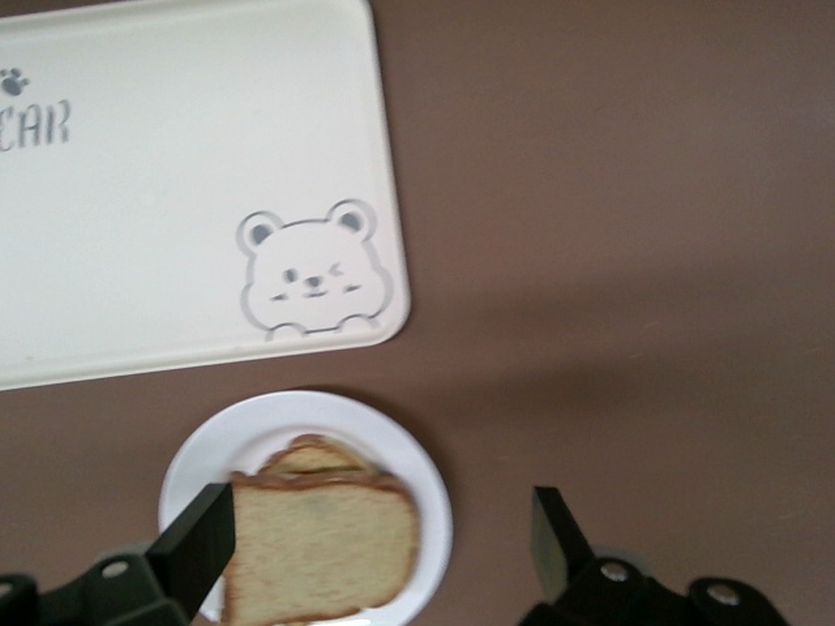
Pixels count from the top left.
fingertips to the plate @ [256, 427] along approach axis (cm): 22.0
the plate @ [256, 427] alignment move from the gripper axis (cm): left: 11.4, down: 5.2
